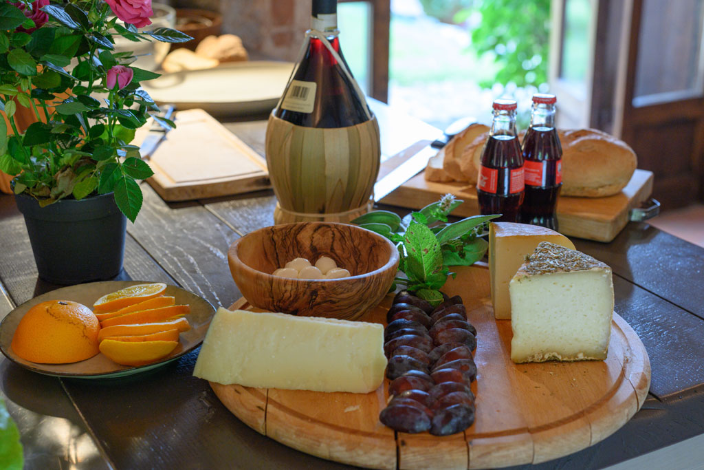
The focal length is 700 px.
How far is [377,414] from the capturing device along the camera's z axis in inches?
29.0

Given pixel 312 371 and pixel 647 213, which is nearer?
pixel 312 371

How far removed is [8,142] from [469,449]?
2.26 feet

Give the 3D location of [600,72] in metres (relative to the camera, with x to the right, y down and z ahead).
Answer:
(1.28, -0.83, 3.61)

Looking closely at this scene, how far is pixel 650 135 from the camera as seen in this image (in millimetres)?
3686

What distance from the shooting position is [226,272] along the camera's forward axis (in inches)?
44.7

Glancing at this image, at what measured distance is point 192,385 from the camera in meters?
0.84

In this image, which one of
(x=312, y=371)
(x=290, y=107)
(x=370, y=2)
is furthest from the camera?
(x=370, y=2)

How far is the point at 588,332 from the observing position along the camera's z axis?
83 centimetres

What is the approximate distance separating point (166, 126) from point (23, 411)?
0.46 m

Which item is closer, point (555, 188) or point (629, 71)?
point (555, 188)

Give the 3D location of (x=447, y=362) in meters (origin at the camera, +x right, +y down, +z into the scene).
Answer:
(0.10, 0.14, 0.77)

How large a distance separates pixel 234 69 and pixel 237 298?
4.27 ft

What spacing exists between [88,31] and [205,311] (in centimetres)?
38

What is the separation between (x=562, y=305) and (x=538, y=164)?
1.28 ft

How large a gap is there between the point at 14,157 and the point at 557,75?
11.8 feet

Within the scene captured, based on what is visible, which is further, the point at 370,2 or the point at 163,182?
the point at 370,2

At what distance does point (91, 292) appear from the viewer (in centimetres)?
96

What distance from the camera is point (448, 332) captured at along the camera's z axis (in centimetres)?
83

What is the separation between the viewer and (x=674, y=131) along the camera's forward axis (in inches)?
147

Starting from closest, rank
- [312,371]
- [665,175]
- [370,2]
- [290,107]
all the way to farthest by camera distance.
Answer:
[312,371]
[290,107]
[370,2]
[665,175]

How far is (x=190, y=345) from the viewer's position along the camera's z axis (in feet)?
2.74

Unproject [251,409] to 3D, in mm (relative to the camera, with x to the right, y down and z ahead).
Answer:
(-107, 185, 748)
